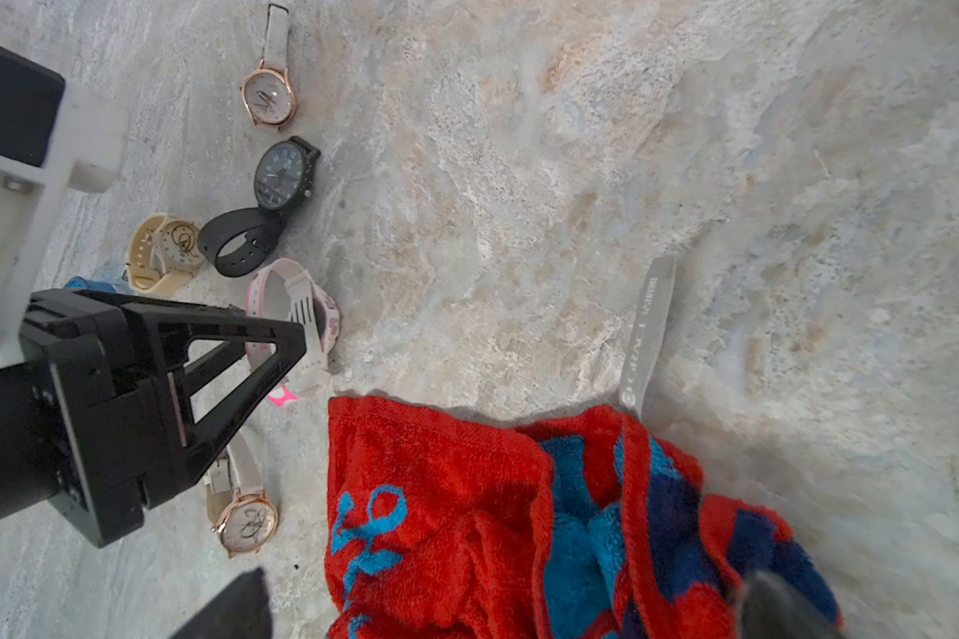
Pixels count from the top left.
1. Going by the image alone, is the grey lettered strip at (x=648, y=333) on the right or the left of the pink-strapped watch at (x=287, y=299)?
right
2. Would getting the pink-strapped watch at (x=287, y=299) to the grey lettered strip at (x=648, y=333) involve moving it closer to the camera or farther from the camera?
closer
